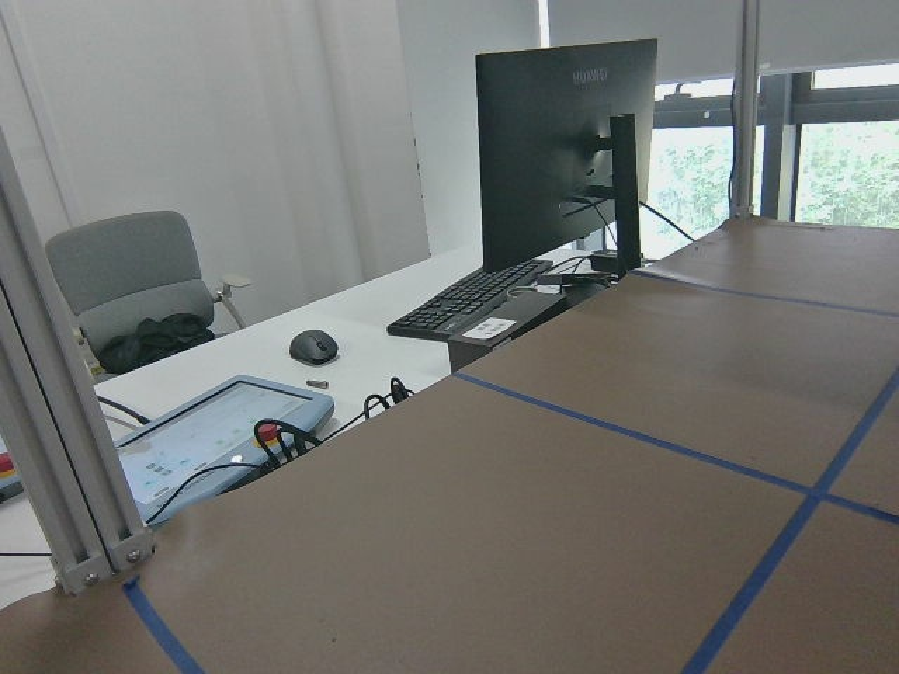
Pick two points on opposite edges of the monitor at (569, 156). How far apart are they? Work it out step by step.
Actual span ≈ 31.6 cm
Endpoints: (566, 47), (573, 239)
Span in the image = √((573 - 566)² + (239 - 47)²) = 192 px
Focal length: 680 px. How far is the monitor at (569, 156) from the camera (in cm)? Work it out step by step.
Depth = focal length · actual span / span in the image = 680 · 31.6 / 192 = 111.9 cm
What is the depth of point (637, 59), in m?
1.266
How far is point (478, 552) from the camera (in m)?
0.517
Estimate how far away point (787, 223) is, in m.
1.256
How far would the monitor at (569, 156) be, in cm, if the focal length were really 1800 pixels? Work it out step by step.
Depth = focal length · actual span / span in the image = 1800 · 31.6 / 192 = 296.2 cm
